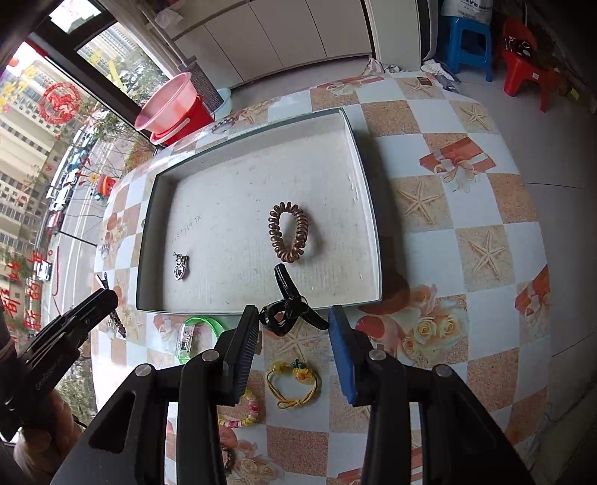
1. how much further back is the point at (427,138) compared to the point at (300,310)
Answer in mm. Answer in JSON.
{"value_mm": 89}
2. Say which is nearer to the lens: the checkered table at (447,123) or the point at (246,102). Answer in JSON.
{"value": "checkered table at (447,123)"}
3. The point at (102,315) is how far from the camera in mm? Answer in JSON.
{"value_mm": 135}
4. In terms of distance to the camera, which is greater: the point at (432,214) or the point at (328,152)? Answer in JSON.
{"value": "point at (328,152)"}
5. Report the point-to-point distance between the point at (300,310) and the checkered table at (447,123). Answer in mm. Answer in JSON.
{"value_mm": 285}
